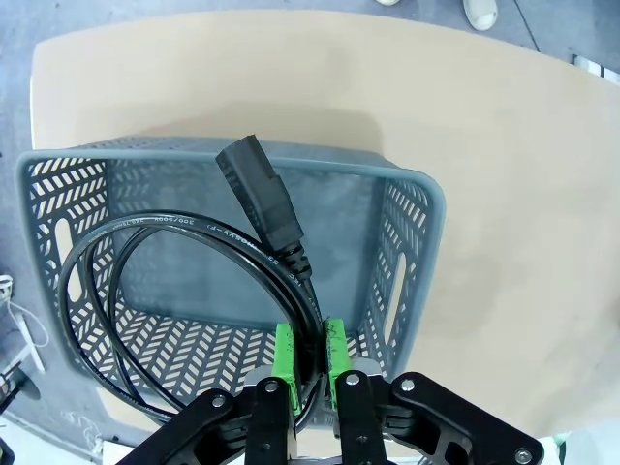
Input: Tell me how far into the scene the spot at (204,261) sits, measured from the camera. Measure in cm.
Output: 35.4
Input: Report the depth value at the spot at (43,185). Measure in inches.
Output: 8.9
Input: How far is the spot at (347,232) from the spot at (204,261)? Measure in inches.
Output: 5.9
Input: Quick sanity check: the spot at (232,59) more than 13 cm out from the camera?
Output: yes
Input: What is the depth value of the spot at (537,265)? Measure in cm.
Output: 34.3
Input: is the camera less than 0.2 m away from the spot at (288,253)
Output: yes
